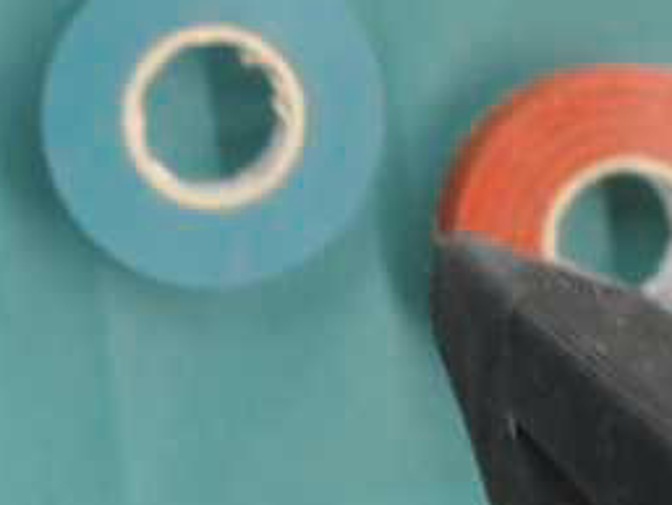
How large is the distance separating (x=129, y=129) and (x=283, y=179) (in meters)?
0.034

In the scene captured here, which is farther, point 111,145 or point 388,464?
point 388,464

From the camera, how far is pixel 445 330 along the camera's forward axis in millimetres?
164

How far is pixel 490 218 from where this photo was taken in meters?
0.359

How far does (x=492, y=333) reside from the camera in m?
0.150

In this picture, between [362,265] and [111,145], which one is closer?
[111,145]

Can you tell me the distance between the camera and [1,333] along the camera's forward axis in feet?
1.191

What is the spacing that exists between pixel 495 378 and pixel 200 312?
223 mm

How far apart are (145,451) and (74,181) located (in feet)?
0.216

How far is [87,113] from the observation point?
34.3cm

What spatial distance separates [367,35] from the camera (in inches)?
14.46

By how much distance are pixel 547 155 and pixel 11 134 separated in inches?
4.47

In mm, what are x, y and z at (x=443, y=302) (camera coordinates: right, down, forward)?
(10, 5, 164)

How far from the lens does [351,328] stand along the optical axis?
37.5 cm

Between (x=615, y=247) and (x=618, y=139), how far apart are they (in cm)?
3.1

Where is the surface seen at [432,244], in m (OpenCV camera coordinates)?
(0.021, -0.002, 0.376)

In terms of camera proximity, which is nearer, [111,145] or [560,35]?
[111,145]

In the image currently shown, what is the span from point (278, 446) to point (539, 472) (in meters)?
0.233

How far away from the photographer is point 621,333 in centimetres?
13.5

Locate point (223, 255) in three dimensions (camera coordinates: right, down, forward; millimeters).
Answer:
(-23, 1, 350)

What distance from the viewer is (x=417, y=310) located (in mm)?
377
